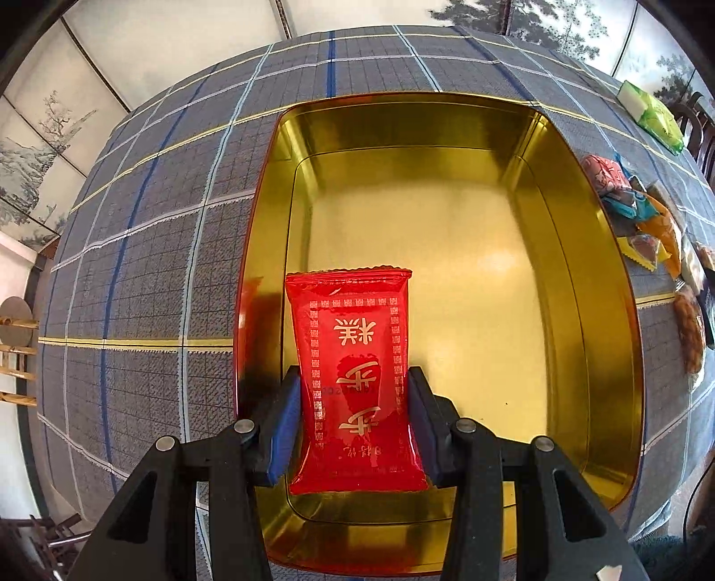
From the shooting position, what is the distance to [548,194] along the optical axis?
143mm

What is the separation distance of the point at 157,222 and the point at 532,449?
0.28 meters

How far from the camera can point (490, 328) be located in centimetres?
13.4

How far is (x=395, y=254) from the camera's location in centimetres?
15.2

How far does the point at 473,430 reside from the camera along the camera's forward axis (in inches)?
2.83

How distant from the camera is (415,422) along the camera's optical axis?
0.09 metres

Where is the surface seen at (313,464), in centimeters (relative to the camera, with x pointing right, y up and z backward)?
(-1.7, -6.5, -9.7)

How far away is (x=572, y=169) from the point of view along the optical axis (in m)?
0.11

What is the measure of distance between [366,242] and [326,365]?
81 millimetres

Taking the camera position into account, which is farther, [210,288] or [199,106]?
[199,106]

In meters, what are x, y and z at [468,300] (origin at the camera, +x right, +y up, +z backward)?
(0.061, 0.002, -0.140)

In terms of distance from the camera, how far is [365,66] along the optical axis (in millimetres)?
222

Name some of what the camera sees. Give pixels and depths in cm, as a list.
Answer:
- gold-lined rectangular tin (581, 268): 12.1 cm
- red snack packet (353, 385): 10.2 cm

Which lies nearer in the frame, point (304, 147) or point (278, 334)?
point (278, 334)

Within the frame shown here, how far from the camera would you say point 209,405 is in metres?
0.14

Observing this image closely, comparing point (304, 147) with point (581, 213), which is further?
point (304, 147)

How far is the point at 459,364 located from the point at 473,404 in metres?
0.02

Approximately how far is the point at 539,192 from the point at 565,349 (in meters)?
0.11
